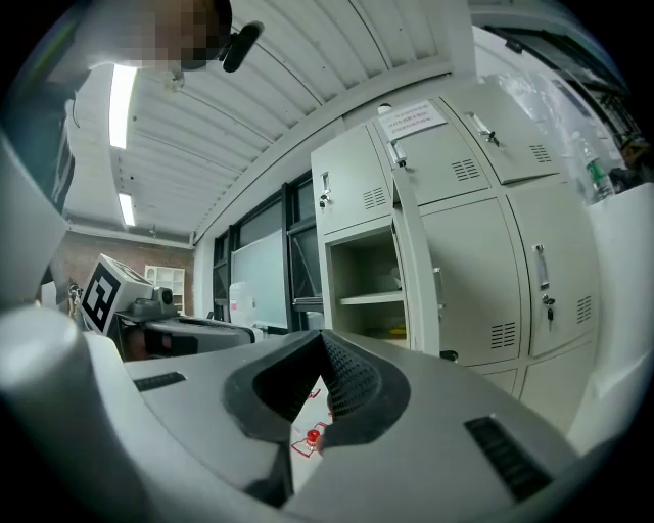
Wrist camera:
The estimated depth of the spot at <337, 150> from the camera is 57.5 cm.
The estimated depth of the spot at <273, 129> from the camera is 139.3 cm.
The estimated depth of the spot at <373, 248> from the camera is 78.1 cm.
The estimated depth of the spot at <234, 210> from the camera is 246.2 cm.
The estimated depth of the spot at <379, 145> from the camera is 46.8 cm.
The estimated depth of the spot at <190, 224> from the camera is 297.7 cm.
